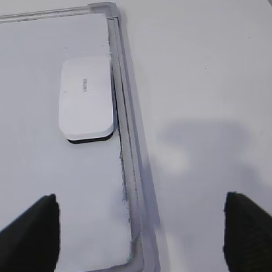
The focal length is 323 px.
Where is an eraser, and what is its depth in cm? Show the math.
Location: (87, 98)
Edge pixels: (59, 98), (112, 96)
Span in the image = √((112 - 59)² + (98 - 96)²) = 53 px
Actual span ≈ 6.1 cm
Distance from the camera = focal length · actual span / span in the image = 323 · 6.1 / 53 = 37.2 cm
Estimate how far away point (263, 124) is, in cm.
38.9
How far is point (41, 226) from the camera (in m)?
0.102
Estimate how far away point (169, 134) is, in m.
0.385
